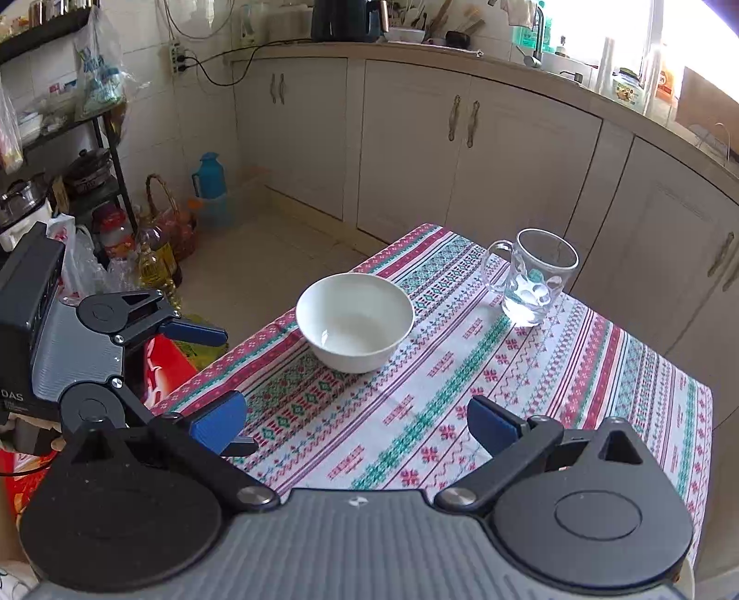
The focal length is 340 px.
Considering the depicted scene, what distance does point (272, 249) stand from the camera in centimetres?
142.3

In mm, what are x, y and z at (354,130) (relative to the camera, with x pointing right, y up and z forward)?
(-9, 657, 1086)

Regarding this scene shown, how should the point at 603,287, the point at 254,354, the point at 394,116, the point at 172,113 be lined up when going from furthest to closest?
the point at 172,113
the point at 394,116
the point at 603,287
the point at 254,354

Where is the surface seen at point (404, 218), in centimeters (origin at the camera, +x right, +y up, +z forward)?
(16.4, 34.7, 117.3)

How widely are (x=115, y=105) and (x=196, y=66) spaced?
0.627 m

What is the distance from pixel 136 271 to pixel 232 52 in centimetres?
110.7

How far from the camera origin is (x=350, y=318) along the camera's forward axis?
0.369m

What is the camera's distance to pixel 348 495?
55 millimetres

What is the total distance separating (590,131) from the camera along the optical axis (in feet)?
1.953

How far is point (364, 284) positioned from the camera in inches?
14.13

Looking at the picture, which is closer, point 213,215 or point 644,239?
point 644,239

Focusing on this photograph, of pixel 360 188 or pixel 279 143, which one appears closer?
pixel 360 188

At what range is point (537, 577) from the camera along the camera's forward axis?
0.032 metres

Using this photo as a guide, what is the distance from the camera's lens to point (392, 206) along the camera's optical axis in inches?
46.32

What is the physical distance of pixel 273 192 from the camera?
5.174 ft

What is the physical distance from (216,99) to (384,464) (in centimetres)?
171.0

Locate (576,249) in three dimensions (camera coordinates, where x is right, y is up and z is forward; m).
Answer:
(0.599, 0.187, 0.794)

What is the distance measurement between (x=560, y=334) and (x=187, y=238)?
4.539ft

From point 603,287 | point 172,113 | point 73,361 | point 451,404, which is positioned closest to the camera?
point 73,361

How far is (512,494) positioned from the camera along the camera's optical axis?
0.051 m

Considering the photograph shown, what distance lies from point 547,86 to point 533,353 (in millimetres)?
673

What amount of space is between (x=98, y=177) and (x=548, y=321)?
4.843 feet

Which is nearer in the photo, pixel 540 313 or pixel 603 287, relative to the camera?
pixel 540 313
